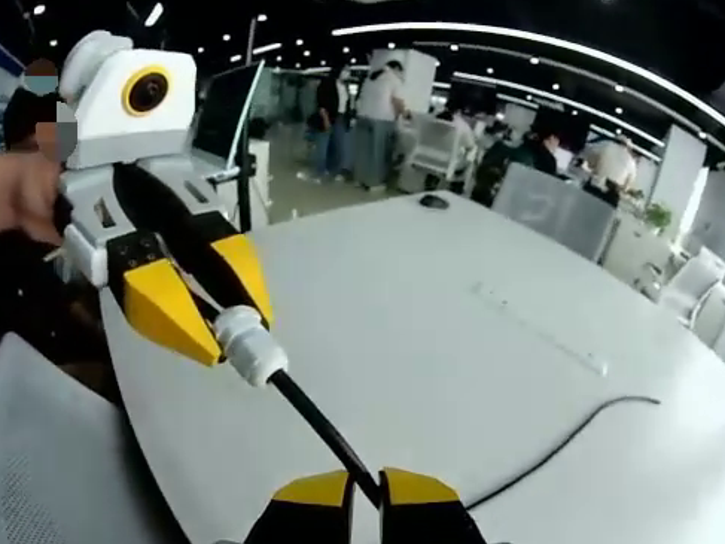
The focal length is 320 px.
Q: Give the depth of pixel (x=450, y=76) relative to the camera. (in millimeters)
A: around 4928 mm
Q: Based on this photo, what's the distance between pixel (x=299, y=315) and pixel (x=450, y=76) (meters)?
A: around 6.094 m
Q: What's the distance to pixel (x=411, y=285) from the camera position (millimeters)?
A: around 565 mm
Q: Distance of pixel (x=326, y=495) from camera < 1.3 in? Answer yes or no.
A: no
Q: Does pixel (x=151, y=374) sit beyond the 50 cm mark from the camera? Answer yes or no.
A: no
